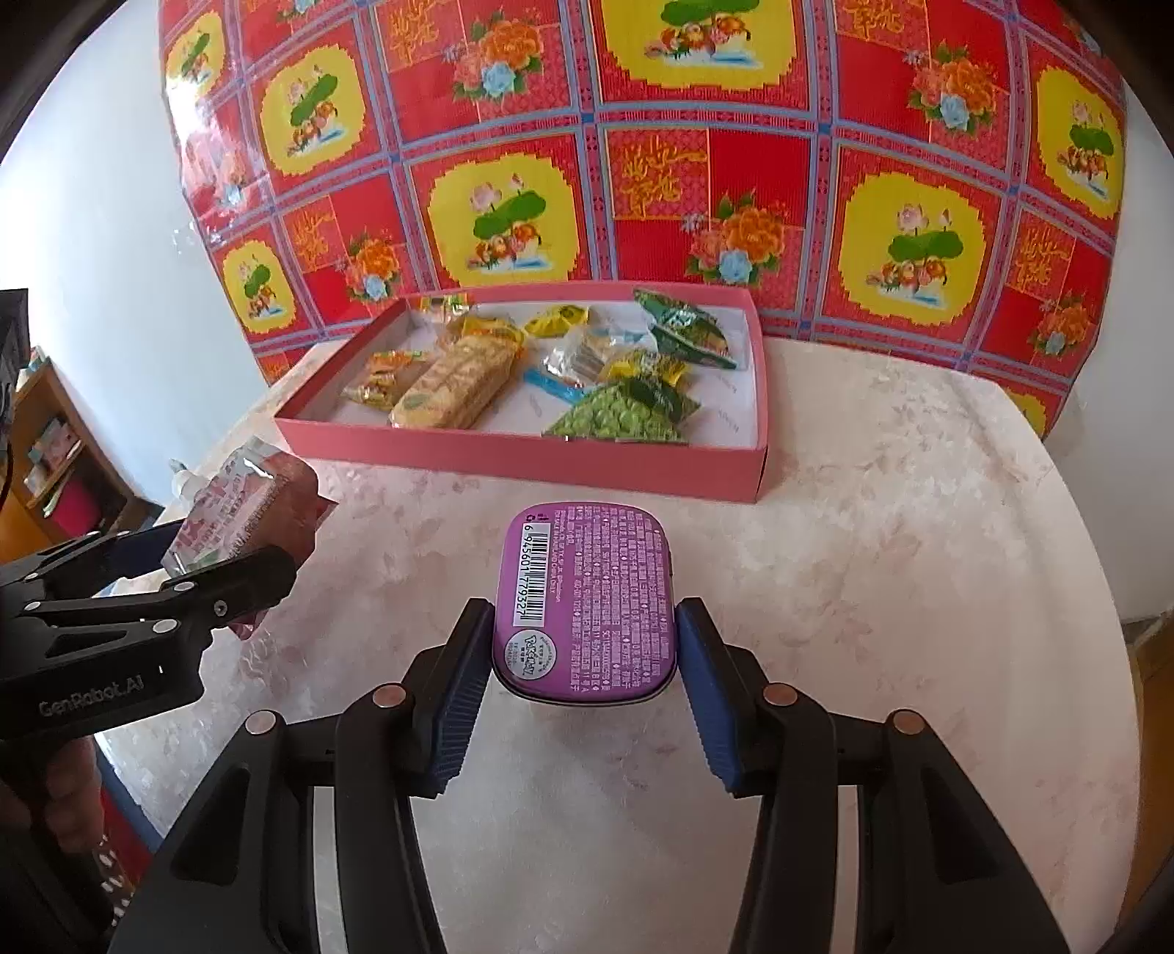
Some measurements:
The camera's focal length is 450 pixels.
(1) the purple flat tin broader than 2 cm
True or false?
Solution: True.
(2) If I'm looking through this camera, how far away is the pouch? Answer in centimeters.
Solution: The pouch sits about 12.8 cm away.
(3) Nearer to camera: the pale floral cloth, or the purple flat tin?
Solution: The purple flat tin sits closer.
(4) Depth to the pink box, please. Answer in centimeters.
Solution: The depth is 20.1 cm.
